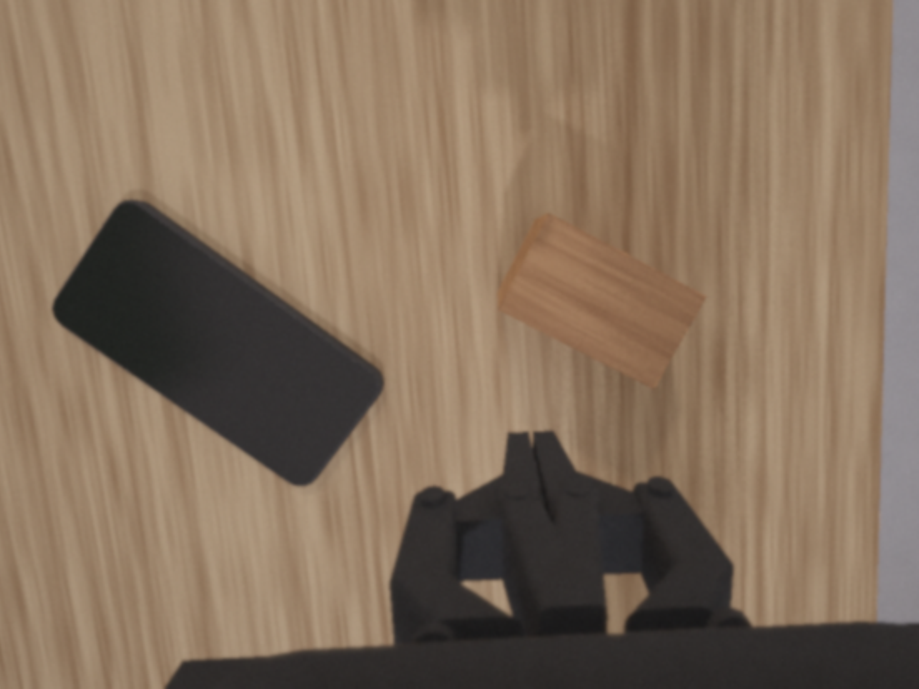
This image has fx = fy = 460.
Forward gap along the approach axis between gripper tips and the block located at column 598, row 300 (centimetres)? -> 6.6
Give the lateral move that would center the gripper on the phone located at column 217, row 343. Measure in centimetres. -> 14.3 left
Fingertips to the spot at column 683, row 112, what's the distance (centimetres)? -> 18.7
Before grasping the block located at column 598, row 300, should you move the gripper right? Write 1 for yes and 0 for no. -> 1
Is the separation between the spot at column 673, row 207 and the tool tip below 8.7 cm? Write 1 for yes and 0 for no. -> 0
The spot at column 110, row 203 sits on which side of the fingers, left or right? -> left
